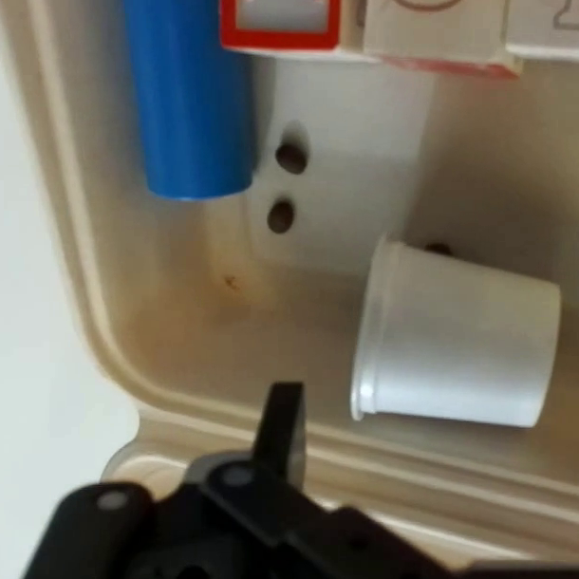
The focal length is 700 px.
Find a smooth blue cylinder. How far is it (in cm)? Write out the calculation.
Pixel: (190, 75)
Edges: (136, 102), (251, 88)
Apparent span = sqrt((251 - 136)**2 + (102 - 88)**2) = 116 px
Physical span ~ 3.1 cm
Depth = focal length * physical span / apparent span = 700 * 3.1 / 116 = 18.7 cm
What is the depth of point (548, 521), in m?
0.176
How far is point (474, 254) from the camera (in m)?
0.193
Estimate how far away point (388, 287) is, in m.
0.158
